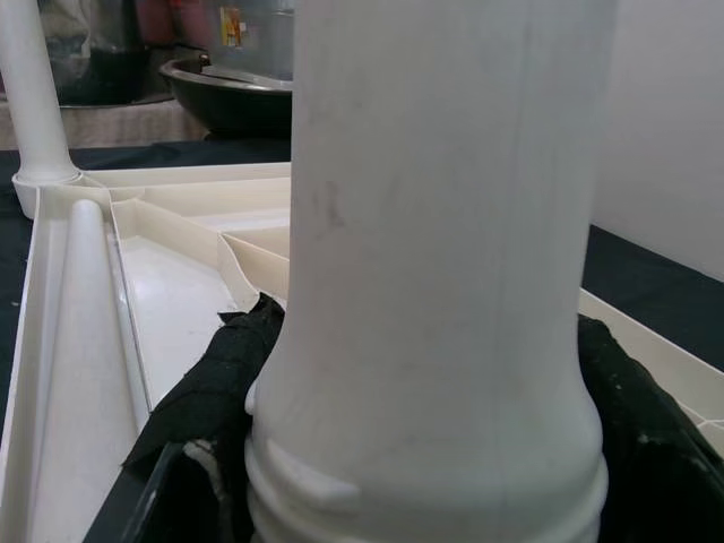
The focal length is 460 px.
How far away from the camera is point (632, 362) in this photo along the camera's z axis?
0.072 metres

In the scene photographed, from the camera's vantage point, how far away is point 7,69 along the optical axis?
358 millimetres

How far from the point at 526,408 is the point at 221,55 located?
0.845 m

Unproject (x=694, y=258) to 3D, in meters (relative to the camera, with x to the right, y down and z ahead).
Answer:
(0.356, -0.013, 0.505)

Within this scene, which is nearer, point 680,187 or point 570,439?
point 570,439

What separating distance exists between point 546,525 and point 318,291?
0.041m

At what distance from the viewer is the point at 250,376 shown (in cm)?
7.1

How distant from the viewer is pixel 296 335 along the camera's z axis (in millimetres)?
61

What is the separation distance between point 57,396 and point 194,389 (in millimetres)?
174

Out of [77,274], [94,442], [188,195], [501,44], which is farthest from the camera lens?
[188,195]

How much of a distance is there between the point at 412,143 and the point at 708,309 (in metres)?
0.461

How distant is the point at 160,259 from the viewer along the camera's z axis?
1.155ft

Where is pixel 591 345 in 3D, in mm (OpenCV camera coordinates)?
(38, 13, 78)

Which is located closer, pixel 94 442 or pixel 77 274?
pixel 94 442

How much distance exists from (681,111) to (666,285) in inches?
7.80

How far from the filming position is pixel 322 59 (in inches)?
2.29

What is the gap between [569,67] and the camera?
0.179ft

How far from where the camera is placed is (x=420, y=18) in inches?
2.04

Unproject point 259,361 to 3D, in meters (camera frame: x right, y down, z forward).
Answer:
(-0.018, 0.015, 0.076)

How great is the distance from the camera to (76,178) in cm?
40.5

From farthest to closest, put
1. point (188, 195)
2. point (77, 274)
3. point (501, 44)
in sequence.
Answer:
1. point (188, 195)
2. point (77, 274)
3. point (501, 44)

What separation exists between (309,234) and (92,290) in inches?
10.39

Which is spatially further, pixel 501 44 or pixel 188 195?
pixel 188 195
